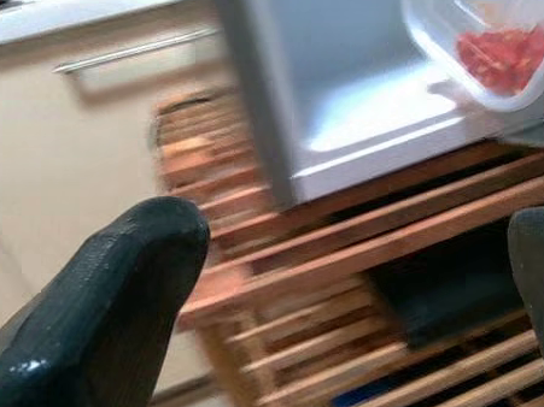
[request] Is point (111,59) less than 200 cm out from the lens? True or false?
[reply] true
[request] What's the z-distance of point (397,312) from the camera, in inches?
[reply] 17.6 in, roughly.
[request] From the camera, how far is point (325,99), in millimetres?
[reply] Somewhere near 432 mm.
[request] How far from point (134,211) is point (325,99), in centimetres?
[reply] It comes to 36.6 cm.
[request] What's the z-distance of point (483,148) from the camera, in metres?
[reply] It's roughly 0.376 m from the lens.
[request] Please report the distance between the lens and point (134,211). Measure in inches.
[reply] It's roughly 3.4 in from the lens.
